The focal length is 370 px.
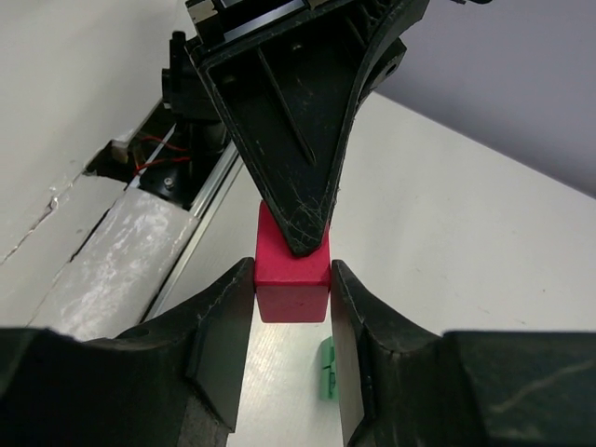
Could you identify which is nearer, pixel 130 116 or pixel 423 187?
pixel 130 116

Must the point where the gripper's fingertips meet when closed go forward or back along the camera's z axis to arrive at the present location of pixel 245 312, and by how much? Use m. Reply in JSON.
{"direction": "back", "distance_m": 0.027}

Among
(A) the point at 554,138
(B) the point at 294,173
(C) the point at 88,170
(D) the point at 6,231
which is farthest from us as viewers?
(A) the point at 554,138

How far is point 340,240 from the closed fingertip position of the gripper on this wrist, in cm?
33.2

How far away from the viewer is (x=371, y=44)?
14.2 centimetres

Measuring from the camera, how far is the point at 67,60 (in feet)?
1.61

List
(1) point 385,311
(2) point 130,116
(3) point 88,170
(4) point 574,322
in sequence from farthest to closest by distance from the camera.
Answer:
(4) point 574,322, (2) point 130,116, (3) point 88,170, (1) point 385,311

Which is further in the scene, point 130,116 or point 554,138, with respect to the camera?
point 554,138

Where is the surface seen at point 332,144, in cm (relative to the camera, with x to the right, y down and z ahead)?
(1.1, -3.0, 14.7)

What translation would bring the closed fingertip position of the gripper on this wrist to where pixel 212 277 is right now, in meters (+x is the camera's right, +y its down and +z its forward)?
(-0.100, 0.045, 0.263)

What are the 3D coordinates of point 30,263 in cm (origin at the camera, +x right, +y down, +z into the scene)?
(-28.0, 4.3, 36.7)

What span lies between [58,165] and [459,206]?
546mm

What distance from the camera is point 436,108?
0.68 metres

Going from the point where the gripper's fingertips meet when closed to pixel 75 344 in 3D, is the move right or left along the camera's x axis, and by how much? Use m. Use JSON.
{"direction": "left", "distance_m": 0.019}

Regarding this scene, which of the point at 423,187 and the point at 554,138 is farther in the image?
the point at 554,138

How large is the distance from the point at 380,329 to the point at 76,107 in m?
0.52

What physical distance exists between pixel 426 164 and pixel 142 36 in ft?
1.57

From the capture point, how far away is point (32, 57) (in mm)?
481

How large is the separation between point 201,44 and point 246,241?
1.055 feet

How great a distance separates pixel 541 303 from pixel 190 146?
52.8cm

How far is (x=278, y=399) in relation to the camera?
1.221 ft

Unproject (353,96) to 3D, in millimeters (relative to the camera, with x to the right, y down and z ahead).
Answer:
(19, -49, 144)

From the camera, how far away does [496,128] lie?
2.213 ft

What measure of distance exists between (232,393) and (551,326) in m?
0.55

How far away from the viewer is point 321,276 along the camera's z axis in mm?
142

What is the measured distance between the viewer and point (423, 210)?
1.758 ft

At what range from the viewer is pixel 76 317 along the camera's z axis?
35.3 cm
